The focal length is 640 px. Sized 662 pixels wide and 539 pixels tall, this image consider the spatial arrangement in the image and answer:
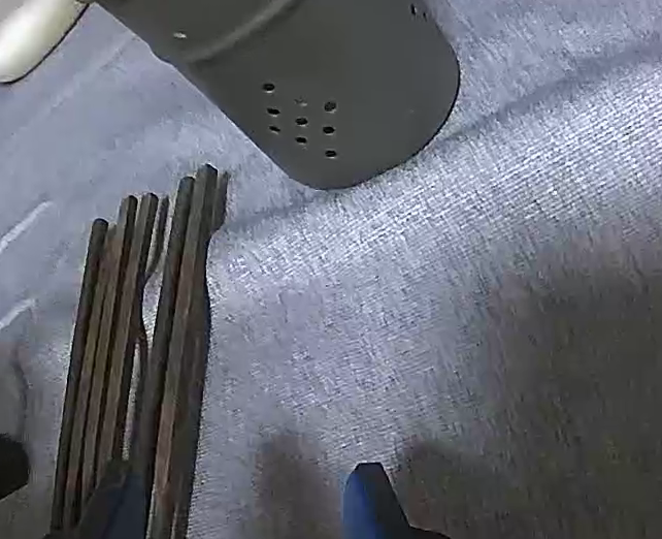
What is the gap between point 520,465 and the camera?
0.135 meters

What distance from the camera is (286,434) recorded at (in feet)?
0.569

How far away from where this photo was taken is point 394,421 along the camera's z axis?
158mm

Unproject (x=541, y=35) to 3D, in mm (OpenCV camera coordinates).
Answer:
(71, -76, 191)

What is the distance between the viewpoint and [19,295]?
30.2 centimetres

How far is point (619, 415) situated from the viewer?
0.420ft

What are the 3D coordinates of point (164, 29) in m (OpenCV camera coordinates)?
(-0.041, -0.062, 0.149)

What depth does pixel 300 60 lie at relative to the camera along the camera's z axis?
0.160 m

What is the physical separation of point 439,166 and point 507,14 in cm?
6.8

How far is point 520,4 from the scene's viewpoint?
0.204m

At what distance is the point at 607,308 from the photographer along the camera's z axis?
0.141 m

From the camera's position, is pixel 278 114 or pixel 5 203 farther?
pixel 5 203

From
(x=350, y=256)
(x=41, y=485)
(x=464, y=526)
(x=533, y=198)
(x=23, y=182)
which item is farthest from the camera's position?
(x=23, y=182)

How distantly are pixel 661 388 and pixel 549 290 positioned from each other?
39mm

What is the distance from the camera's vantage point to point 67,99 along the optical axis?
0.395 metres

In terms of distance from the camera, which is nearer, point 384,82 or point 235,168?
point 384,82

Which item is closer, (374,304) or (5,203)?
(374,304)

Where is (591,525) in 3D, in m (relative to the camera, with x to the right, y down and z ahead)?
(0.057, 0.052, 0.119)

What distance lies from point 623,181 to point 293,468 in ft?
0.383

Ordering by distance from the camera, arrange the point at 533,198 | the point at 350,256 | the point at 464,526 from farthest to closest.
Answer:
the point at 350,256
the point at 533,198
the point at 464,526

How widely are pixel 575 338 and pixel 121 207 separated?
7.58 inches

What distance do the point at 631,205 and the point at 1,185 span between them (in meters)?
0.391

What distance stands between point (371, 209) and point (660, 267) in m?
0.089
